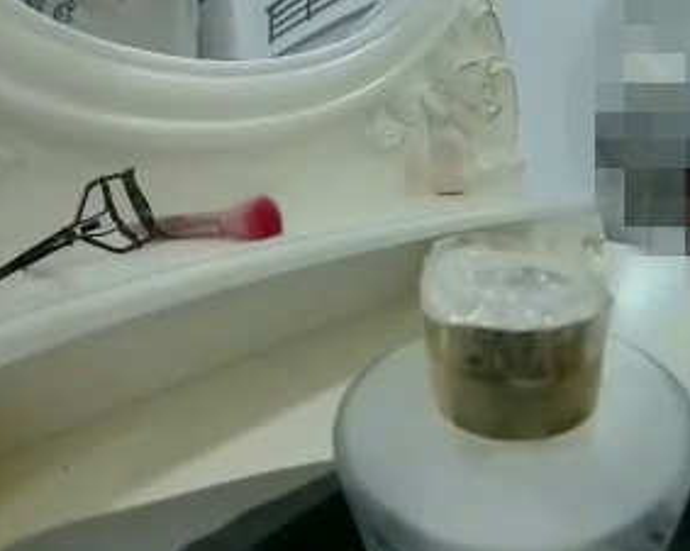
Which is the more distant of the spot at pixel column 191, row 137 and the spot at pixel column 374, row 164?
The spot at pixel column 374, row 164.
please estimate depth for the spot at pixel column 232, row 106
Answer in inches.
8.7 in.
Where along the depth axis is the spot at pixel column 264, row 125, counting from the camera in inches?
9.2 in.
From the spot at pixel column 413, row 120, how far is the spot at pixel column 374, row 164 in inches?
2.3 in.
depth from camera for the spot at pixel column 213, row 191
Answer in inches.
9.3 in.
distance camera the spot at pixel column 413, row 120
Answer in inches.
12.3 in.
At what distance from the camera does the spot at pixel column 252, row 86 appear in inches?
8.8 in.
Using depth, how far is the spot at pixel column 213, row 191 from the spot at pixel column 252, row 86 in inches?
2.6 in.
